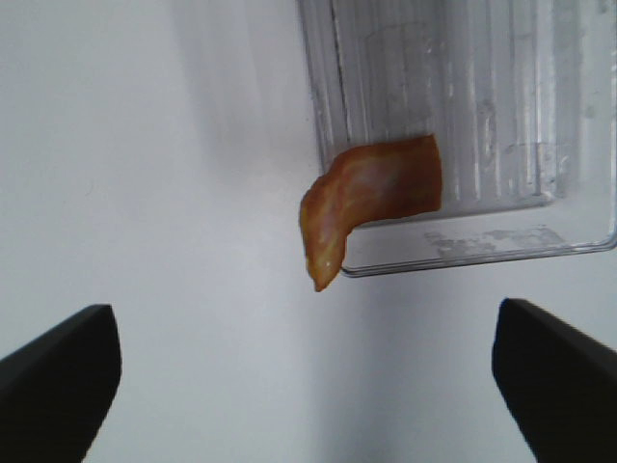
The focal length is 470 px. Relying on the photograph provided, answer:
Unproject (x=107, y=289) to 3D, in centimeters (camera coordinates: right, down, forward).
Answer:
(-11.7, 4.7, 28.1)

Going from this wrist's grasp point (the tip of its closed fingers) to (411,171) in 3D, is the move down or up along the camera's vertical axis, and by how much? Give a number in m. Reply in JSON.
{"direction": "up", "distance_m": 0.053}

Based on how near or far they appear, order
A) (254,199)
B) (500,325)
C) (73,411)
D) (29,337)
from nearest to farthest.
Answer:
(73,411) < (500,325) < (254,199) < (29,337)

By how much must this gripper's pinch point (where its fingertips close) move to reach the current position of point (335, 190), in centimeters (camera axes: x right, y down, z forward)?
(1.4, -4.1, 9.8)

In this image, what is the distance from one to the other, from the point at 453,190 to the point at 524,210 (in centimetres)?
4.2

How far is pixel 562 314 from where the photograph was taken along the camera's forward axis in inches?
11.15

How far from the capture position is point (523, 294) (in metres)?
0.280

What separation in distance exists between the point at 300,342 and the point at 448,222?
0.114m

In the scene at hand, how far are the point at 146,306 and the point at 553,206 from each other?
0.790ft

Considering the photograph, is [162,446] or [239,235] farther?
[162,446]

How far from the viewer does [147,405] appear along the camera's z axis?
0.301 m

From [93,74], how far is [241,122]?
0.080m

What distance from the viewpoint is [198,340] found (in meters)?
0.289

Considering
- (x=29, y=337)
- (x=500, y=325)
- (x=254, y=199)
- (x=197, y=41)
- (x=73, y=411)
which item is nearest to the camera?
(x=73, y=411)

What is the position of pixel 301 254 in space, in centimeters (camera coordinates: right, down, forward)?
(-0.3, 2.5, 27.5)

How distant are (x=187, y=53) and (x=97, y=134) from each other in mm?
66

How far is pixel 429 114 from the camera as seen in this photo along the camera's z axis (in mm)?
255

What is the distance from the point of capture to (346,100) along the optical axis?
0.254m

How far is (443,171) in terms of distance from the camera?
262mm

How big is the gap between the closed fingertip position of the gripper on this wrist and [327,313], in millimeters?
167

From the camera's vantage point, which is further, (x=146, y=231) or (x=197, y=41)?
(x=146, y=231)

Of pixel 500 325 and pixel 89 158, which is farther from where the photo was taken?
pixel 89 158

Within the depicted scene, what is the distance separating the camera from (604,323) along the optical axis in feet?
0.932

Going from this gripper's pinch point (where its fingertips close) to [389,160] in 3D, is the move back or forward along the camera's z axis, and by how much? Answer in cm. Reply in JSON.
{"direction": "forward", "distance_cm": 13.4}

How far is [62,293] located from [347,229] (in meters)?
0.172

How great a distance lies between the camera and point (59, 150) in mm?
261

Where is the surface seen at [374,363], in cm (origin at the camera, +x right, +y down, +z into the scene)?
(4.2, 9.4, 29.2)
